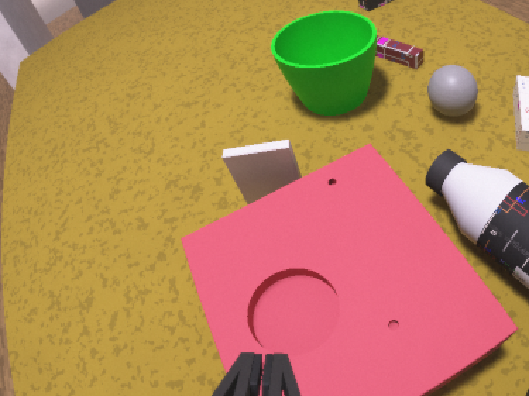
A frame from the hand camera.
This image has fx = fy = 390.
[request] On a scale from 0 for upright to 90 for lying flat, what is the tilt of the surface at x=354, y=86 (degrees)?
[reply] 14
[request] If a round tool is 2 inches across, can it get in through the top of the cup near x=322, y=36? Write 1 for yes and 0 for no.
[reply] 1
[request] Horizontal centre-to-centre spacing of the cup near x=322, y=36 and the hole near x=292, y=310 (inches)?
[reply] 9
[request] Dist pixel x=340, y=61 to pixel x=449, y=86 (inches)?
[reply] 3
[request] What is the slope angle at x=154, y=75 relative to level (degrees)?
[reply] 0
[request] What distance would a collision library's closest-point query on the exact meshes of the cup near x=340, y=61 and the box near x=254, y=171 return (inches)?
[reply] 3
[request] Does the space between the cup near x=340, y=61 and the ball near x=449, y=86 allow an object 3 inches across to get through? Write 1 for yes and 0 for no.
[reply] 0
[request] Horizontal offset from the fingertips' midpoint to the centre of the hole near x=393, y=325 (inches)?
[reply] 2
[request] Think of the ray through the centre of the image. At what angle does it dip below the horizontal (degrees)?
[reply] 51
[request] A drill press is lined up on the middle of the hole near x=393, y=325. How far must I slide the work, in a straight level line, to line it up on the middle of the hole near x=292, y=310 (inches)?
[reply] 2
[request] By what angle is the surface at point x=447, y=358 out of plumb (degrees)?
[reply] 90
